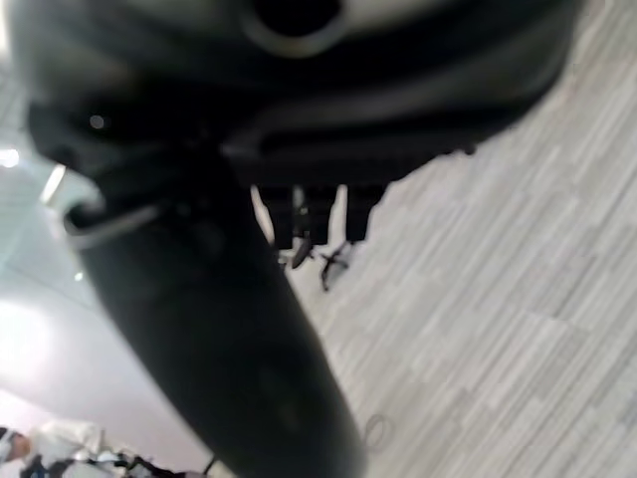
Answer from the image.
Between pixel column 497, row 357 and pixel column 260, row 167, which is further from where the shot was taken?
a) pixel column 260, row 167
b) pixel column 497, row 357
b
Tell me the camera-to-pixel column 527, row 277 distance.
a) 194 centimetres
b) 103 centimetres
b
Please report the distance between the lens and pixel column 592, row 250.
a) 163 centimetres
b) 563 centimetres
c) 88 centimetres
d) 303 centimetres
c
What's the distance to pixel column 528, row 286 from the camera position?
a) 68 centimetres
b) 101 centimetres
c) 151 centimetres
b
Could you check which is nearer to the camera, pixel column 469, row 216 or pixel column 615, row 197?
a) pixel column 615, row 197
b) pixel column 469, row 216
a
